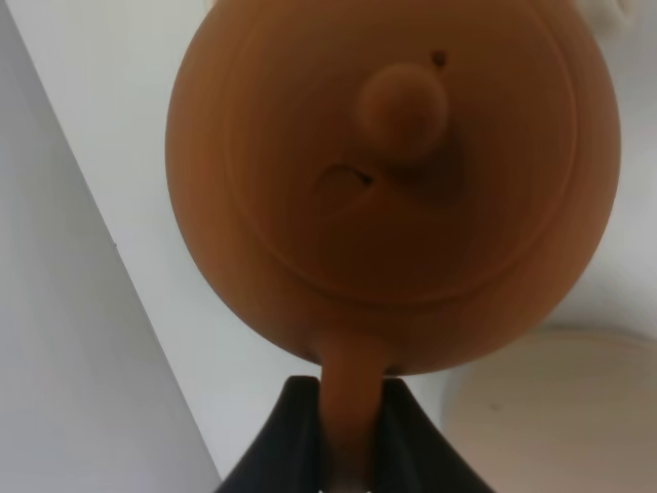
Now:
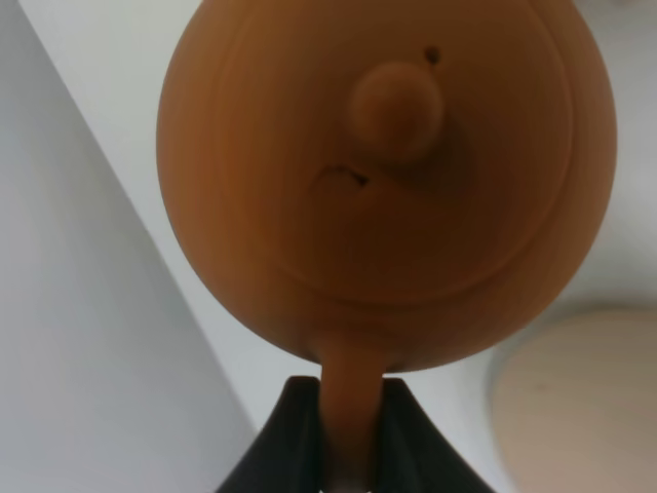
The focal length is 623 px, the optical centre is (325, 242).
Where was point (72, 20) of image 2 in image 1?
out of view
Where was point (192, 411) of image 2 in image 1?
[123, 406]
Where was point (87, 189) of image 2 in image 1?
[43, 164]
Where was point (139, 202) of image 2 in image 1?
[95, 183]
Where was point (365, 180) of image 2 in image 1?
moved
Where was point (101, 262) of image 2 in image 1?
[47, 241]
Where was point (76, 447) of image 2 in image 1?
out of view
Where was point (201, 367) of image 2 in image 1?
[138, 361]
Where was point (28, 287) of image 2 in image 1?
out of view
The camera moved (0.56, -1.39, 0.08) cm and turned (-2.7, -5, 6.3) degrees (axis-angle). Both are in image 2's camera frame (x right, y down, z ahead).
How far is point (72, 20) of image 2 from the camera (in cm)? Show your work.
Same point in image 1: out of view, so can't triangulate
Depth ≈ 32.1 cm
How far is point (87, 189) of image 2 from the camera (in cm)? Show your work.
Same point in image 1: (43, 164)
Lens distortion: small
Corrected for the turn = (43, 164) rotated by (2.7, 5, -6.3) degrees = (97, 165)
Parallax in y = 165 - 189 = -24 px
Pixels from centre = 165 - 242 = -77 px
Depth = (focal length × move down - pixels from centre × move ahead) / parallax = (623 × (-1.39) - (-77) × 0.08) / (-24) = (-865.97 - (-6.16)) / (-24) = -859.81 / (-24) = 35.8 cm
